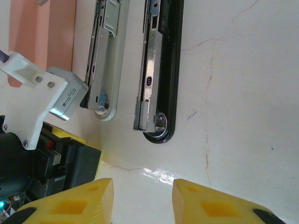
lateral correction for the pink tray at column 43, row 34: left
the pink tray at column 43, row 34 depth value: 0.34m
